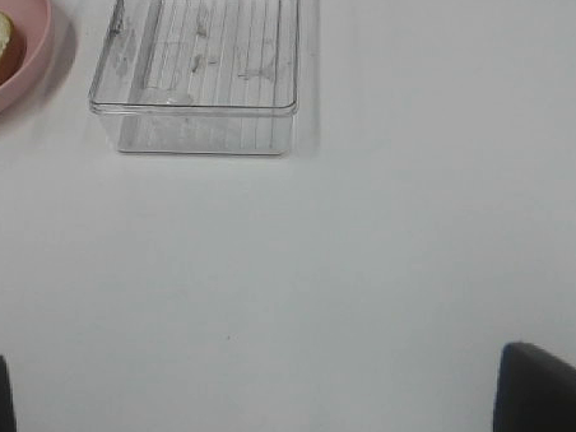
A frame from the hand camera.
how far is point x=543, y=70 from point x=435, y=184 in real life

Close to 13.5 centimeters.

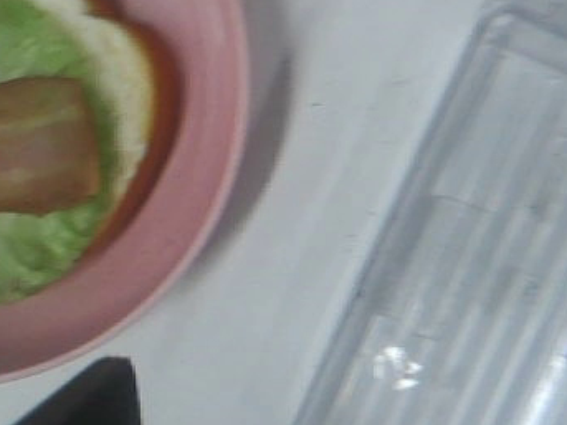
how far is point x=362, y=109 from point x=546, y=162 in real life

Close to 7.4 centimeters.

